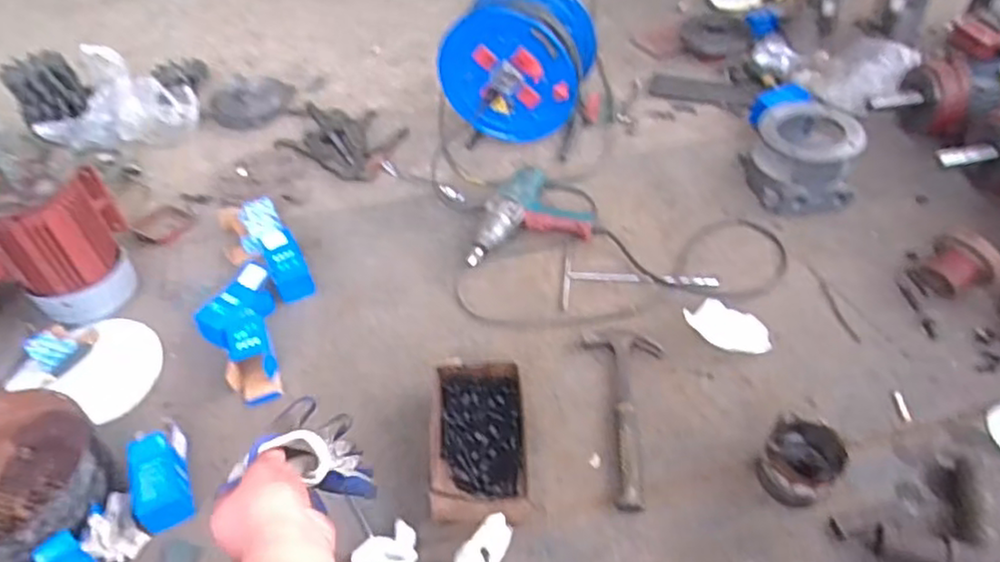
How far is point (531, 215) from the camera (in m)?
1.28
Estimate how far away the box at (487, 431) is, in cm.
100.2
